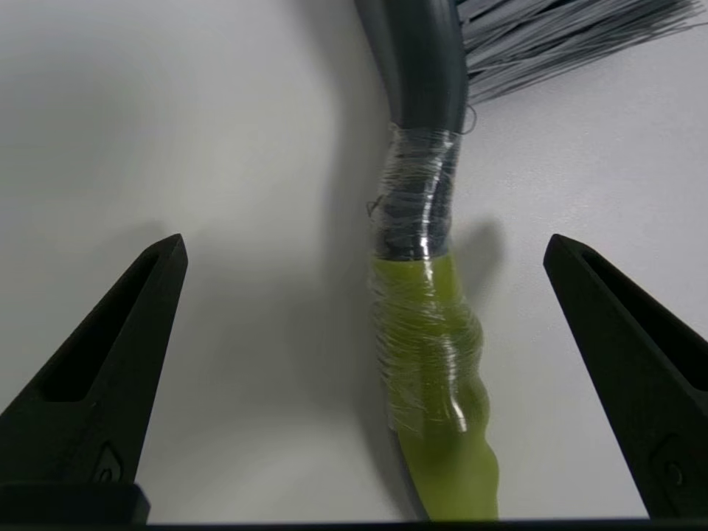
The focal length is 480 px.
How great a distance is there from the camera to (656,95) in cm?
14.5

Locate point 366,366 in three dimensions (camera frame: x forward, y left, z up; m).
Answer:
(0.155, -0.004, -0.033)

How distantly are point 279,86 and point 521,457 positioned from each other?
0.144 meters

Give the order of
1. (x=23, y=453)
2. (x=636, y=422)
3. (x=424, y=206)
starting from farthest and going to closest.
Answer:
(x=424, y=206), (x=636, y=422), (x=23, y=453)

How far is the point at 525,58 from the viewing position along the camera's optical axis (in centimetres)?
13.3

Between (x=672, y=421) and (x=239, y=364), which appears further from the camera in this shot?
(x=239, y=364)

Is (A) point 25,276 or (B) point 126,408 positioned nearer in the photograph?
(B) point 126,408

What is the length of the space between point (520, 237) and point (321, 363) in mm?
74

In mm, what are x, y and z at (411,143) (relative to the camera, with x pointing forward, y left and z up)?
(116, -14, 30)

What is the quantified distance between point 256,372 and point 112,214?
0.067 meters

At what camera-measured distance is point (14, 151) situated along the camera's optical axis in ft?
0.460

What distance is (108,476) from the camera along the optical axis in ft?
0.239

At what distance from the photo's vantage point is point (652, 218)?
0.150 m

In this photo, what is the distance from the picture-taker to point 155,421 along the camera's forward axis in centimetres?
15.6

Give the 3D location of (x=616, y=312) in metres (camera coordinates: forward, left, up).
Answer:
(0.093, -0.051, -0.009)

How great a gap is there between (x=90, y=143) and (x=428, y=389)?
0.122m

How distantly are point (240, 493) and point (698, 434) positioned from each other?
138mm

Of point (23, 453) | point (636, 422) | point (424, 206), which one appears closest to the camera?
point (23, 453)

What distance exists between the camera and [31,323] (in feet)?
0.488

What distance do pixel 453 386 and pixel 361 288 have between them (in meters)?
0.042

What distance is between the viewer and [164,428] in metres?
0.156

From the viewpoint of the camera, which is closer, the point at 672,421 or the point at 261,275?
the point at 672,421

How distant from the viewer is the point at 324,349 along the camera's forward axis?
0.154 meters
